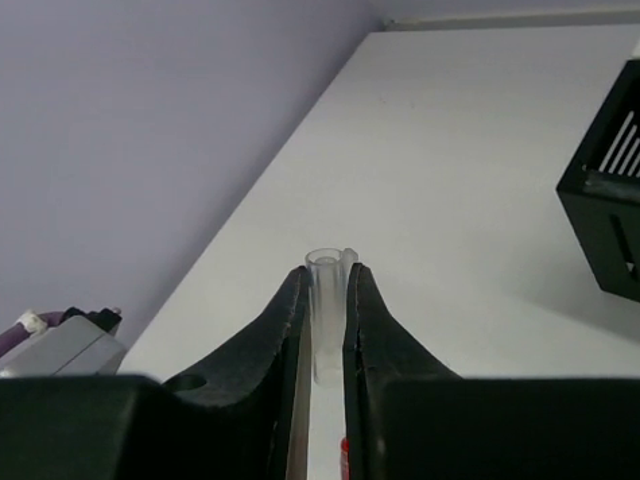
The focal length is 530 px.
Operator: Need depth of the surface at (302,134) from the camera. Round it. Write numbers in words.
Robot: seventy-five centimetres
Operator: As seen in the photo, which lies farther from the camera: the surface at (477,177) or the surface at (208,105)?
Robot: the surface at (208,105)
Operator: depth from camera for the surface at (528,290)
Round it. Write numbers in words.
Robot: forty-two centimetres
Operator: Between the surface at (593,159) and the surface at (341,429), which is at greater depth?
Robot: the surface at (341,429)
